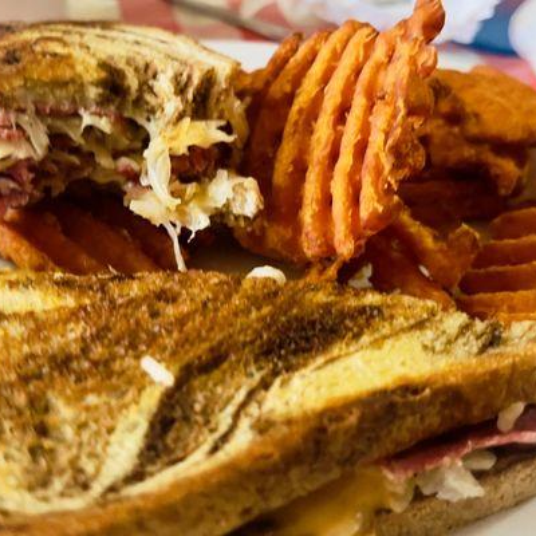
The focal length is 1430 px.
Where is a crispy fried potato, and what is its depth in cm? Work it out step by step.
Position in the image: (330, 146)
Edge pixels: (308, 253), (362, 28)
Size in the image = sqrt((362 - 308)**2 + (253 - 28)**2) = 231 px
Physical size ~ 5.0 cm
Distance = focal length * physical size / size in the image = 1430 * 5.0 / 231 = 31.0 cm
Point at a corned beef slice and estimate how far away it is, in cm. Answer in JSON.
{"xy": [523, 433], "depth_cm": 26.5}
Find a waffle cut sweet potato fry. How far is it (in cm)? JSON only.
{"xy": [81, 239], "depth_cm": 32.2}
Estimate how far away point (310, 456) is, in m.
0.248
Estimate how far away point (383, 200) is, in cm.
29.7
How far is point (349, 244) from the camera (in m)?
0.300
